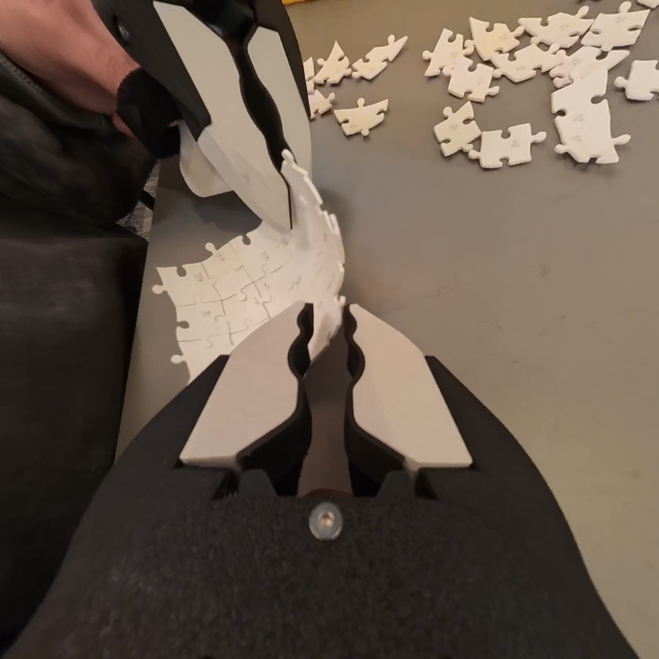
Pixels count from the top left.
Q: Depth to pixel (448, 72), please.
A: 19.3 centimeters
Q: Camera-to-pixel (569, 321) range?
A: 14.1 centimeters
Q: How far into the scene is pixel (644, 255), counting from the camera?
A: 14.0 centimeters
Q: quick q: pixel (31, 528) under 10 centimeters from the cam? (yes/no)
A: no
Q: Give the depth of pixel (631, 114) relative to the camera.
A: 15.9 centimeters
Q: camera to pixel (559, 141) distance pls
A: 16.6 centimeters
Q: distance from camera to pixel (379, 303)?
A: 17.0 centimeters
